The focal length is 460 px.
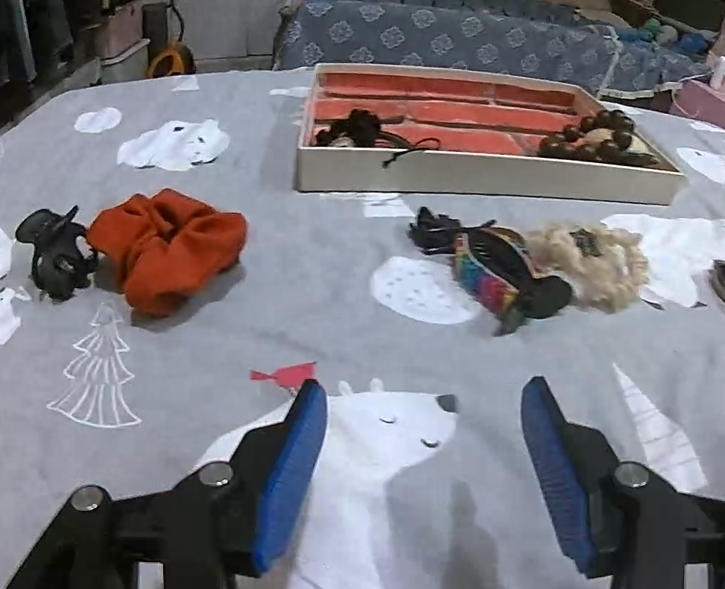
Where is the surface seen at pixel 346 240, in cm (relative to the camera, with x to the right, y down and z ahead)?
(-1.0, -3.3, 28.4)

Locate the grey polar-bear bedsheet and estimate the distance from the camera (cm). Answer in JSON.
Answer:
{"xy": [197, 359], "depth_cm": 20.8}

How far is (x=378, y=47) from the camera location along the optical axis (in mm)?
1410

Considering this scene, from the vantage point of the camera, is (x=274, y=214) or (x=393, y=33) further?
(x=393, y=33)

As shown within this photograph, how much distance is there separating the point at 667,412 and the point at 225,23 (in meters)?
3.675

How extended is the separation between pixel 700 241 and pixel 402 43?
1387 millimetres

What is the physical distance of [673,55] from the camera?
1458mm

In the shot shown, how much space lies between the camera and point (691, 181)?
37.7 centimetres

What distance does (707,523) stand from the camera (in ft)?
0.183

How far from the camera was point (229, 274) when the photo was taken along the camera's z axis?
25.4 centimetres

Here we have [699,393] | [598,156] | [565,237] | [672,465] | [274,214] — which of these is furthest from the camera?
[598,156]

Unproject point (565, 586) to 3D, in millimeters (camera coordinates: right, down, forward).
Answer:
(69, 108, 130)

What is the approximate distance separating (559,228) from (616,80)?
5.656ft

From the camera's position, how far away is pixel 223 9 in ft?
9.404

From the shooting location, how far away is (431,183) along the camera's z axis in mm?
326

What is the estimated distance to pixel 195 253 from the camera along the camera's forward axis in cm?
22.0

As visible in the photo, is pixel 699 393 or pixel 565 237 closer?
pixel 699 393

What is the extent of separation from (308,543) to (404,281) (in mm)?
153
